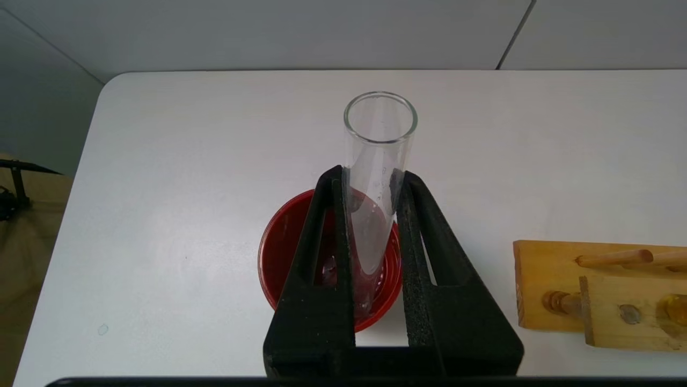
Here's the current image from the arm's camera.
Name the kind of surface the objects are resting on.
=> They are resting on a smooth white tabletop.
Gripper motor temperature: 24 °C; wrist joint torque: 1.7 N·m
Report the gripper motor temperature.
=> The gripper motor temperature is 24 °C.
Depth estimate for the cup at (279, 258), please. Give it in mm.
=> 215
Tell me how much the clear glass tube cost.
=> The photo can't show what the glass tube cost, so I can't tell.
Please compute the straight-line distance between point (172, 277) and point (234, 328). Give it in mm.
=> 71
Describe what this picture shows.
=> A black two-fingered gripper holds a clear glass tube over a round red container on a white table, with a wooden object off to the right.
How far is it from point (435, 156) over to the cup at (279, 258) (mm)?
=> 165
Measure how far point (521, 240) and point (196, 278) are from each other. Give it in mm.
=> 264
